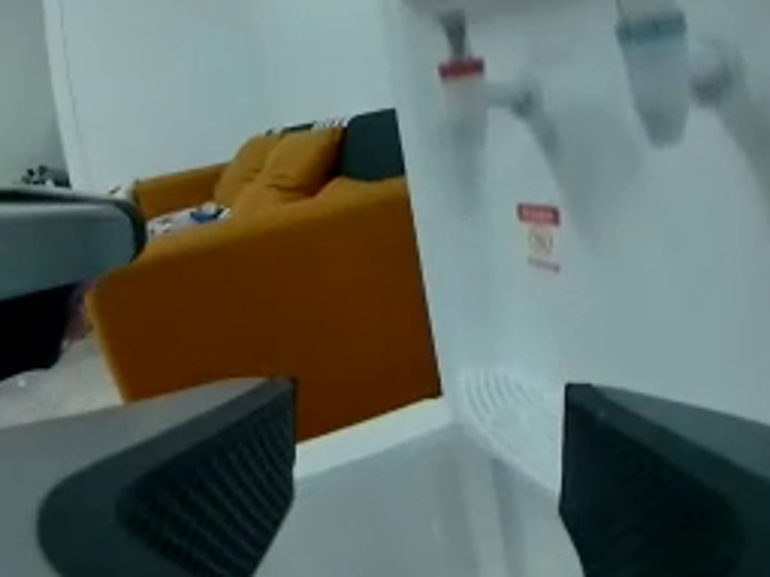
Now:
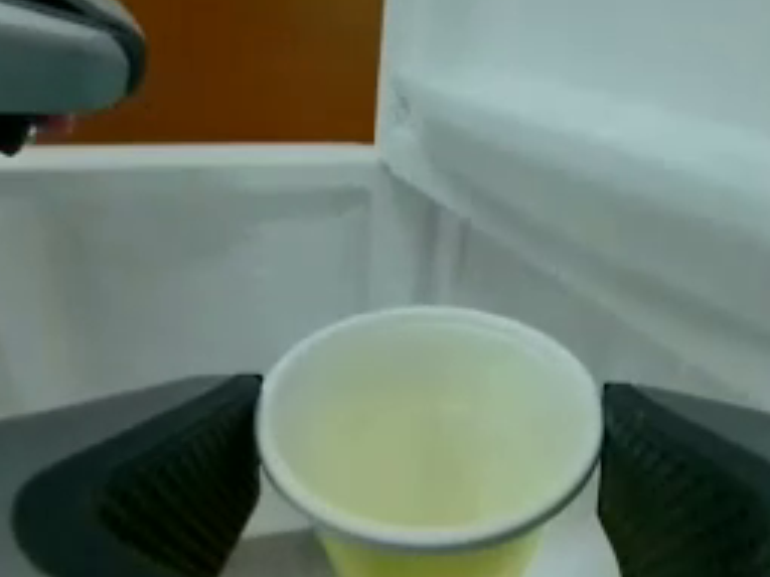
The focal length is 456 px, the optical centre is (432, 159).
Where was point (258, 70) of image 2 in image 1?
[309, 301]
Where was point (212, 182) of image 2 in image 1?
[348, 470]
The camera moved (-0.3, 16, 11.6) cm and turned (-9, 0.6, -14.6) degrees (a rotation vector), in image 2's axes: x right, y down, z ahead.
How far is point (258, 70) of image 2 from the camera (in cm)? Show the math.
In image 1: (309, 301)
Lens distortion: too large to triangulate
Estimated depth ~ 53.3 cm
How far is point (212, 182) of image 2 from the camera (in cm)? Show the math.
In image 1: (348, 470)
Lens distortion: too large to triangulate
Estimated depth ~ 24.3 cm
